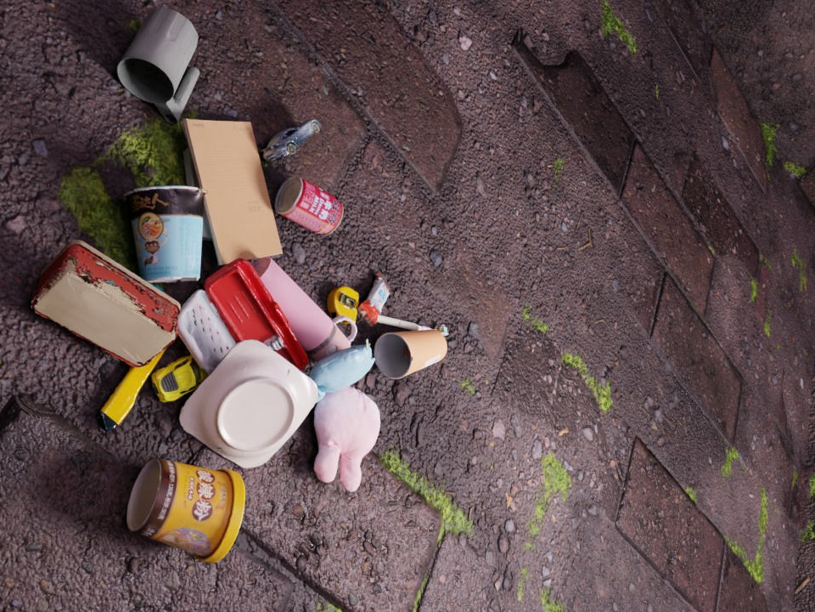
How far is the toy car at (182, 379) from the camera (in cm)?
105.9
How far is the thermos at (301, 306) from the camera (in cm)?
117.9
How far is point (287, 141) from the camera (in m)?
1.220
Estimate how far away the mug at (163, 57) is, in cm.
109.9
